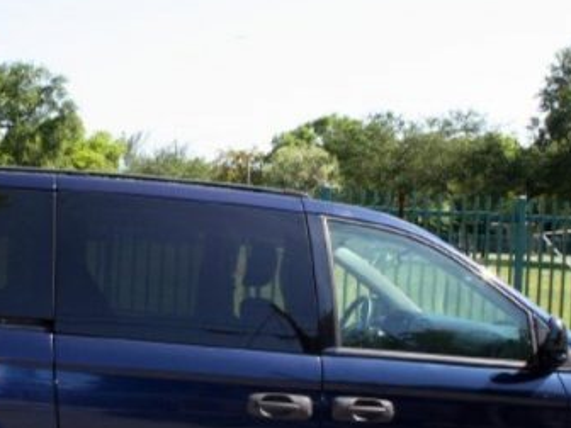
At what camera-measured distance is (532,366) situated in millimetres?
5103

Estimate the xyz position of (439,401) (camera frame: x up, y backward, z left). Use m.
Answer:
(-0.84, -4.91, -0.68)

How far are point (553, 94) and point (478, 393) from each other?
56910 millimetres

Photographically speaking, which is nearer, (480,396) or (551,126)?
(480,396)

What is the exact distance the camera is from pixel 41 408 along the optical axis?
448 centimetres

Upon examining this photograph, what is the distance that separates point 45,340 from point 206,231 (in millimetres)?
881

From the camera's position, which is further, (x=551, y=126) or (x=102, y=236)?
(x=551, y=126)

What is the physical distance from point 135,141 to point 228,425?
52.6m

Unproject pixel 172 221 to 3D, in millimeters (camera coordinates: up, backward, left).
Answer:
(-35, -4893, 514)

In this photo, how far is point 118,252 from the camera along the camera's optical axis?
476cm

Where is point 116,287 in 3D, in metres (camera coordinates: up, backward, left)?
(-0.32, -4.69, 0.74)

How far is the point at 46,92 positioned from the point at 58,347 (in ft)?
233

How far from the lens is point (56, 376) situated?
450cm

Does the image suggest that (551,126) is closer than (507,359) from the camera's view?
No

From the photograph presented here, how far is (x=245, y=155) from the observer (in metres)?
59.3

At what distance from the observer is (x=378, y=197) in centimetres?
1076

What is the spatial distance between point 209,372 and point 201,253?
1.80 feet

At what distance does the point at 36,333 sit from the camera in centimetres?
456

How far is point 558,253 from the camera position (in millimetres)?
11649

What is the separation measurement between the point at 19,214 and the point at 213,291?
0.92m

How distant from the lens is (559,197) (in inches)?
2210
